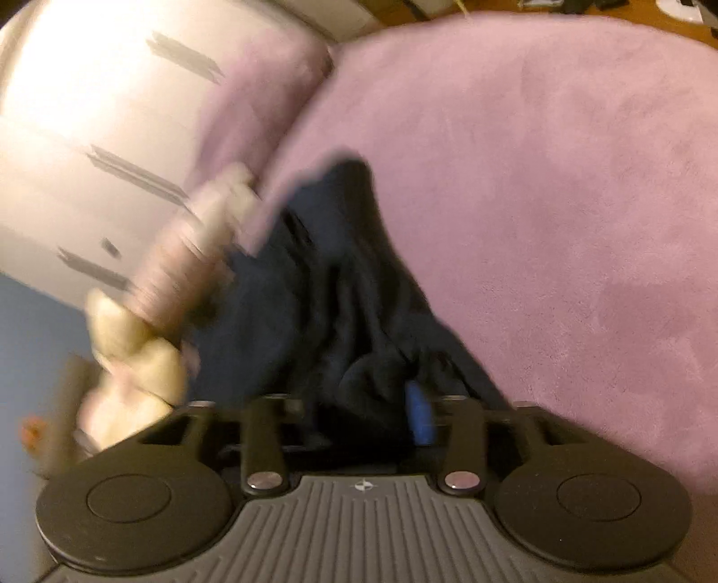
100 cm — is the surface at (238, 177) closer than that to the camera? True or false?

true

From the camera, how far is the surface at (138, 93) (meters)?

1.346

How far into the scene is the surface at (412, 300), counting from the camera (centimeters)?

19.7

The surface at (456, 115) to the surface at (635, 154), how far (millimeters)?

163

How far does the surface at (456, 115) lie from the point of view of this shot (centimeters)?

24.0

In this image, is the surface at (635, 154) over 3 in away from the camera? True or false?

true

